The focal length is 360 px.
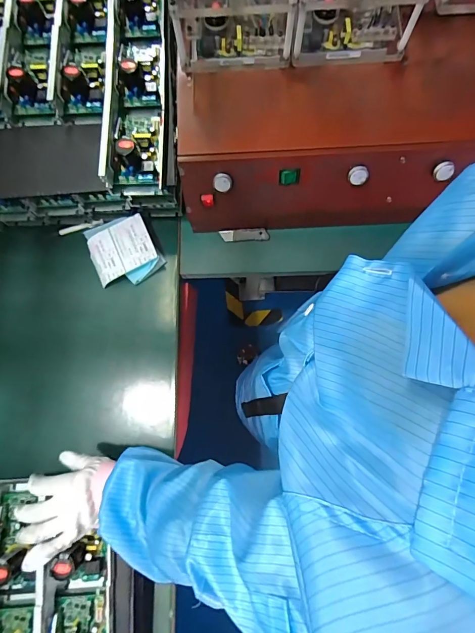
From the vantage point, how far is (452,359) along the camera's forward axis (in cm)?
17.2

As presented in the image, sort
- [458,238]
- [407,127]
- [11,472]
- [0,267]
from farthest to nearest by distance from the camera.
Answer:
[0,267]
[11,472]
[407,127]
[458,238]

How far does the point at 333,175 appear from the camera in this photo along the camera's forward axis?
53.8 centimetres

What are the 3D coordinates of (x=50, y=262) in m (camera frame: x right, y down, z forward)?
(-0.331, -0.096, 0.637)

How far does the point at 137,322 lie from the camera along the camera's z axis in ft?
2.097

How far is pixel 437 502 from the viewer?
0.147m

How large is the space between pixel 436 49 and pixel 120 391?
2.377 ft

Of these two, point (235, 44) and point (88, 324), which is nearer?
point (235, 44)

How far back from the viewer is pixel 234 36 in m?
0.520

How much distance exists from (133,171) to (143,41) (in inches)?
9.62

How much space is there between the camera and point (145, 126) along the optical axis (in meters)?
0.532

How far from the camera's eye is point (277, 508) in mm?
240

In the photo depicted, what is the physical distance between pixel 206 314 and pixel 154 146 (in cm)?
85.4

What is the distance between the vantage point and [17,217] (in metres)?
0.591

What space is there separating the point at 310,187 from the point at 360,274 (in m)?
0.325

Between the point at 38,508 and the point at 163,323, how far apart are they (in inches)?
12.77

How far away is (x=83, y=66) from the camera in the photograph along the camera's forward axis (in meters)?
0.542

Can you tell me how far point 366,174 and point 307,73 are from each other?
0.521 ft

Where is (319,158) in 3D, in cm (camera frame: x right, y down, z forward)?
(11.8, -22.6, 51.5)

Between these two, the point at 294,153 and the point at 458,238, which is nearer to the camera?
the point at 458,238

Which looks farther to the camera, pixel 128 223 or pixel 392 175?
pixel 128 223

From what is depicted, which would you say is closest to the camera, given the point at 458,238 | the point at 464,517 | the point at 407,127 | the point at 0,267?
the point at 464,517

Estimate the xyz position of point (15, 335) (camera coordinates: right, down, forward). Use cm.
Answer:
(-38.2, 3.3, 61.8)
